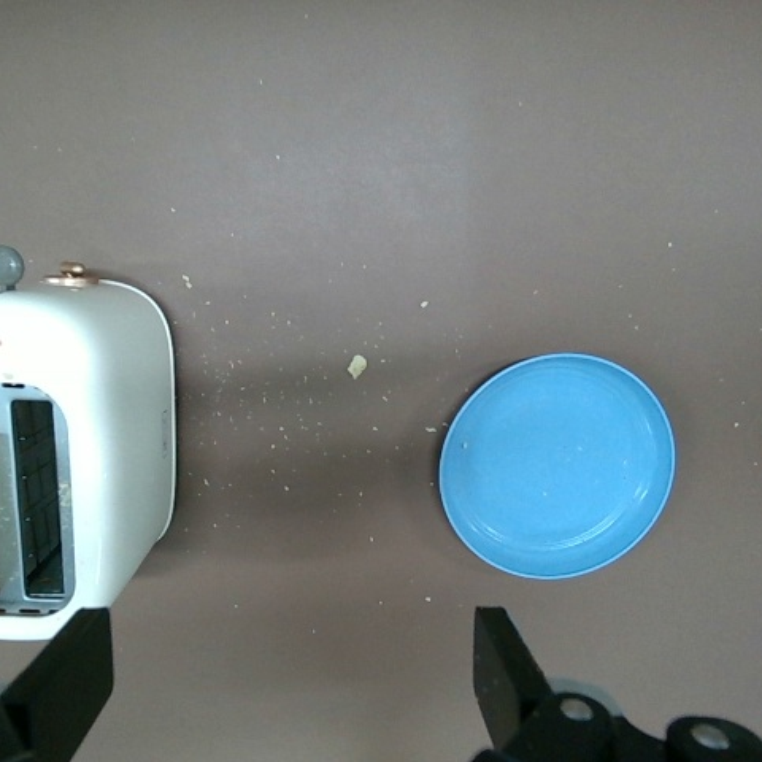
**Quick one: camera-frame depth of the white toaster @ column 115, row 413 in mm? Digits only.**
383

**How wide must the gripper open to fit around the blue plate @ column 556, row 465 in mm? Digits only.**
199

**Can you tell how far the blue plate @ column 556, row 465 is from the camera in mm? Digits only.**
532

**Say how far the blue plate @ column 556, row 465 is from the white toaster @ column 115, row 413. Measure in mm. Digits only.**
365

